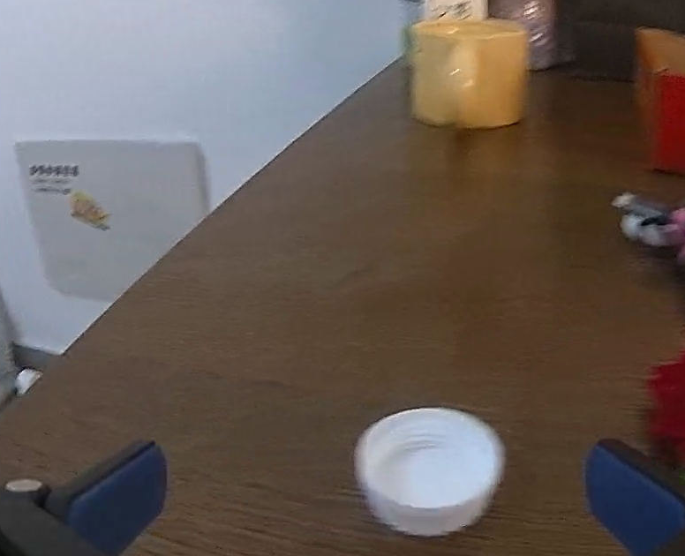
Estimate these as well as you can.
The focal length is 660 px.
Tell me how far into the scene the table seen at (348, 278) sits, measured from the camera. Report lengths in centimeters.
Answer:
31 centimeters
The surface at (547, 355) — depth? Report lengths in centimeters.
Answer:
25 centimeters
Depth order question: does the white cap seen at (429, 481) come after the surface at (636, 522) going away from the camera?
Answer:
Yes
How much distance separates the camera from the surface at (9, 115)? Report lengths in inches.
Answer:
45 inches
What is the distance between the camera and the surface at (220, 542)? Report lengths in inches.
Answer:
7 inches
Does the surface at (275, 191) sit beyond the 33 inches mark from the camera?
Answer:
No
